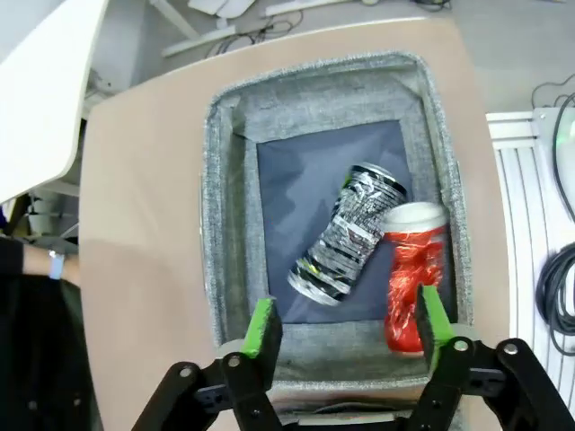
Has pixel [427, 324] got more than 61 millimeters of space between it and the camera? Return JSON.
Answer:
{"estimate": true}
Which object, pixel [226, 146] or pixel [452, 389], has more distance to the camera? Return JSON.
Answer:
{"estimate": "pixel [226, 146]"}
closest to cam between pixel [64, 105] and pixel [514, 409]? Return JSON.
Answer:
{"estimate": "pixel [514, 409]"}
